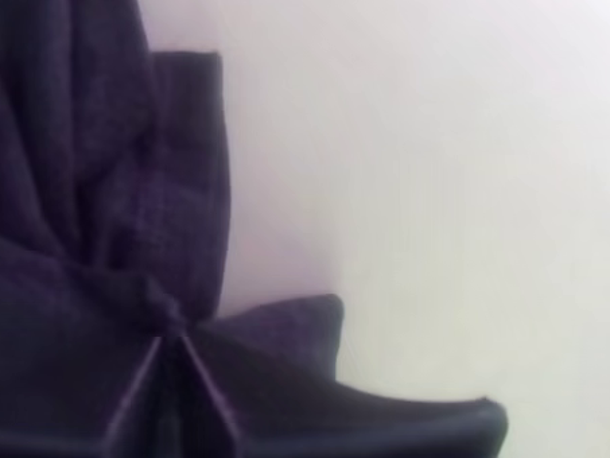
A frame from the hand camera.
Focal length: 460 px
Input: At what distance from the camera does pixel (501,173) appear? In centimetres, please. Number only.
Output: 19.6
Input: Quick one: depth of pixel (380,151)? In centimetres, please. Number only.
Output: 17.8
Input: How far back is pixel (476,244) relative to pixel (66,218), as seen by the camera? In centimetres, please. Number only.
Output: 5.9
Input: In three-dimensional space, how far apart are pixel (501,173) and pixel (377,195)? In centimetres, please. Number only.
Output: 6.6
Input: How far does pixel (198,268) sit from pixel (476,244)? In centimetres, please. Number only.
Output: 11.8
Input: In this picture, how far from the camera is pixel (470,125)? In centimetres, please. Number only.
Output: 19.1
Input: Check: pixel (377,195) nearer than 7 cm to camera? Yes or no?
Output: no
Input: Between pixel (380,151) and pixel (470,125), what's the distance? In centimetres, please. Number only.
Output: 4.9
